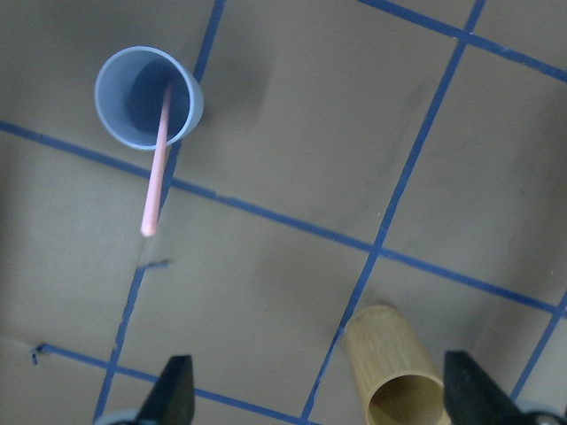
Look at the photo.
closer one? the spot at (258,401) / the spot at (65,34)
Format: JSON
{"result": "spot at (65,34)"}
